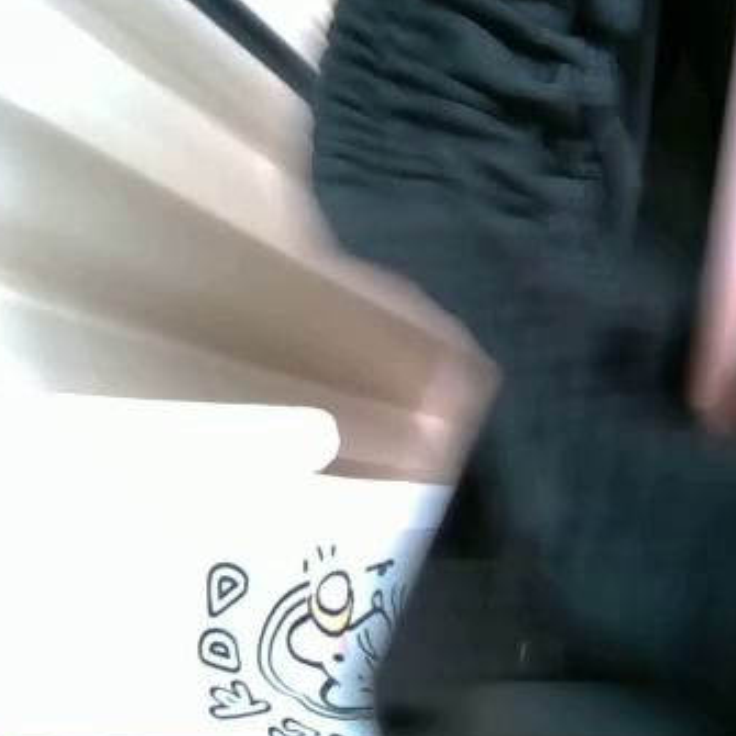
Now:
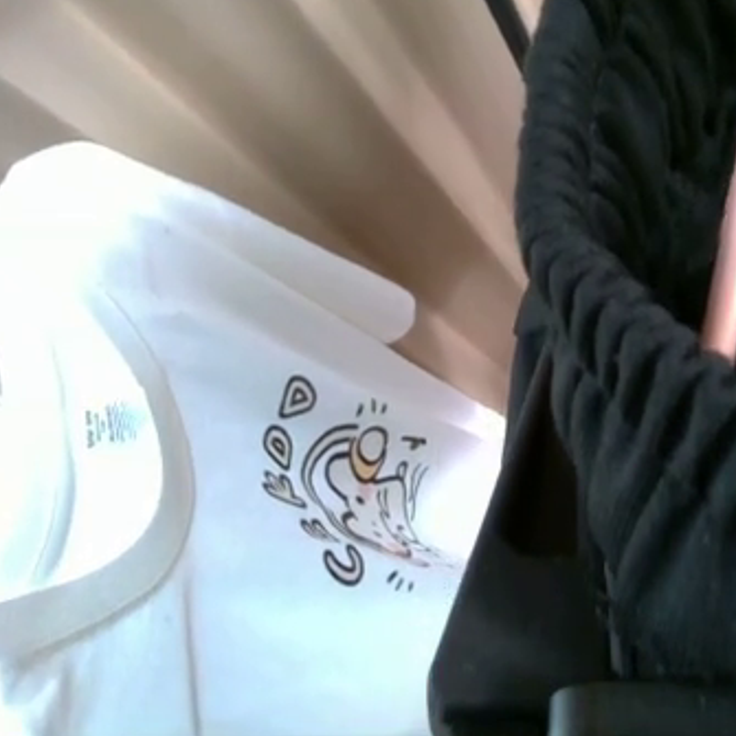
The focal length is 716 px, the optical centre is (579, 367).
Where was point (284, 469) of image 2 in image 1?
[234, 672]
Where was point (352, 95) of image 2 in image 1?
[194, 221]
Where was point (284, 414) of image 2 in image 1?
[215, 611]
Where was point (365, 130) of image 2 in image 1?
[224, 251]
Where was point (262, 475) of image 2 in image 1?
[209, 697]
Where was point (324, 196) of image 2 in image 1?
[205, 329]
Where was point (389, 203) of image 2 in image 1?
[280, 312]
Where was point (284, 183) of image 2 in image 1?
[155, 332]
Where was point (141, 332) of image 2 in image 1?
out of view
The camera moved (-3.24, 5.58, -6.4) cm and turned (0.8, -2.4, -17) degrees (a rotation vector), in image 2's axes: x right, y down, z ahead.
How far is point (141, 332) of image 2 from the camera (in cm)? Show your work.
In image 1: out of view, so can't triangulate
Estimated depth ≈ 41.5 cm
